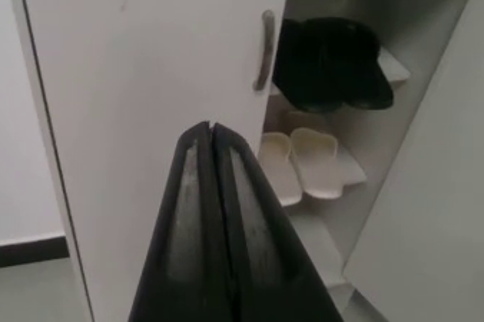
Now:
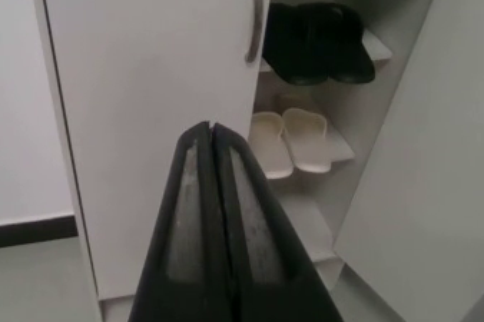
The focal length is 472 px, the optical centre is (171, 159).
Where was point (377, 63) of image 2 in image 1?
[394, 84]
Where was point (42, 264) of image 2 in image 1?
[37, 287]
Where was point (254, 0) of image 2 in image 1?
[264, 24]
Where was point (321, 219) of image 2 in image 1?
[331, 243]
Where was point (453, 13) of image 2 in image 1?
[481, 35]
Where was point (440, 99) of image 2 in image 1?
[464, 126]
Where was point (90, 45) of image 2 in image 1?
[82, 74]
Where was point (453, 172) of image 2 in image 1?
[477, 205]
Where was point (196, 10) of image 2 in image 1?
[200, 36]
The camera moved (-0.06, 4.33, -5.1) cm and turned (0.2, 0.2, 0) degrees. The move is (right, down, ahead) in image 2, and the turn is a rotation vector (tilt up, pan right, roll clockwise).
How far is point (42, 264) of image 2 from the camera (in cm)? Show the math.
In image 1: (37, 287)
Lens distortion: small
Without the rotation = (37, 287) rotated by (-0.2, -0.2, 0) degrees = (35, 289)
Shift in y = 289 - 264 = 25 px
Pixels from centre = 289 - 159 = 130 px
Depth = (focal length · move down - pixels from centre · move ahead) / shift = (472 · 4.33 - 130 · (-5.1)) / 25 = (2043.76 - (-663)) / 25 = 2706.76 / 25 = 108.3 cm
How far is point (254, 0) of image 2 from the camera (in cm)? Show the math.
In image 1: (264, 24)
Lens distortion: small
Without the rotation = (264, 24) rotated by (-0.2, -0.2, 0) degrees = (262, 26)
Shift in y = 26 - 0 = 26 px
Pixels from centre = 26 - 159 = -133 px
Depth = (focal length · move down - pixels from centre · move ahead) / shift = (472 · 4.33 - (-133) · (-5.1)) / 26 = (2043.76 - 678.3) / 26 = 1365.46 / 26 = 52.5 cm
